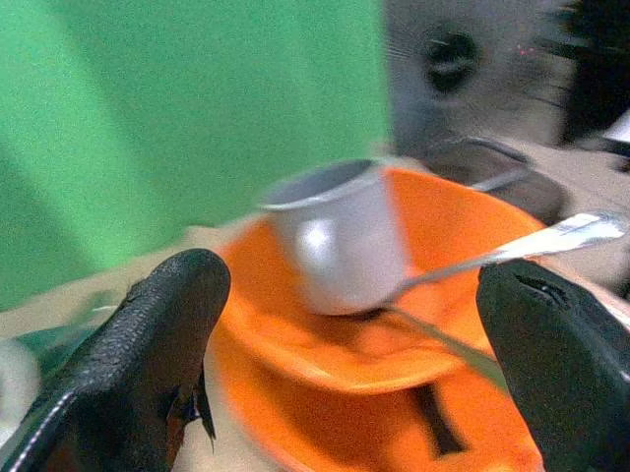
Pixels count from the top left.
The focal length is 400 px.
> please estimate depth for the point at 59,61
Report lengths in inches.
That's 11.6 in.
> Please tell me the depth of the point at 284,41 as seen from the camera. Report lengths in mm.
Roughly 345 mm.
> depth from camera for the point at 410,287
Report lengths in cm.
28.4 cm from the camera.
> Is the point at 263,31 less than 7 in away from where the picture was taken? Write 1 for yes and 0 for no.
0
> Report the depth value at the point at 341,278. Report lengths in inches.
That's 9.5 in.
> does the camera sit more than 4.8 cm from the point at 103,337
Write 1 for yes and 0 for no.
1
